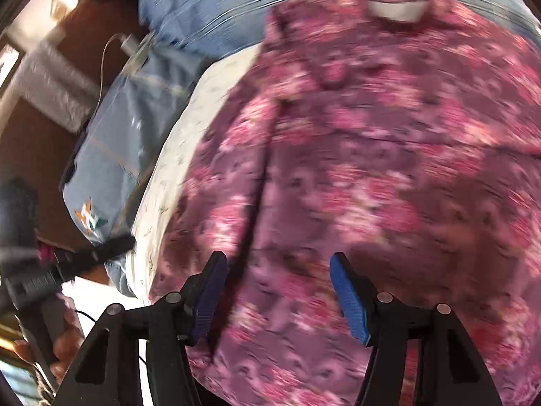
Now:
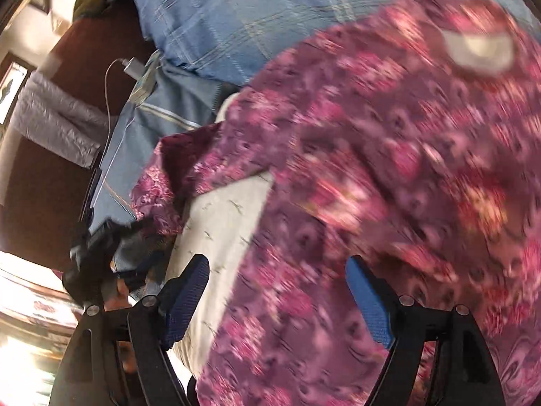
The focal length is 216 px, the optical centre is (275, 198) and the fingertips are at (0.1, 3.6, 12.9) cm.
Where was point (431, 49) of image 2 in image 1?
[363, 12]
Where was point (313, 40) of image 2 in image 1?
[273, 12]
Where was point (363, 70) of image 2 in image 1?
[309, 30]
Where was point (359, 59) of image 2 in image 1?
[307, 23]
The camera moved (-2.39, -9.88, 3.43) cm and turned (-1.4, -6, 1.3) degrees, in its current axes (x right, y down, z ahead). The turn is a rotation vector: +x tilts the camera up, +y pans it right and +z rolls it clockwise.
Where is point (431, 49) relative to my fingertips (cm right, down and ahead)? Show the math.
Same point in image 1: (363, 12)
Lens distortion: too large to triangulate
Depth by eye: about 13.0 cm
Right of the camera: about 15.2 cm
Down from the camera: about -14.5 cm
From the fingertips = (right, down, depth) - fingertips = (15.2, -14.5, 13.0) - (0.1, 3.6, 12.9) = (15.1, -18.1, 0.1) cm
Between the fingers? no
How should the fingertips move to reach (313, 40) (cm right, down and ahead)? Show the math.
Same point in image 1: (273, 12)
Lens distortion: too large to triangulate
Depth by eye: about 21.8 cm
Right of the camera: about 4.9 cm
Down from the camera: about -20.2 cm
From the fingertips = (right, down, depth) - fingertips = (4.9, -20.2, 21.8) - (0.1, 3.6, 12.9) = (4.8, -23.8, 8.9) cm
Between the fingers? no
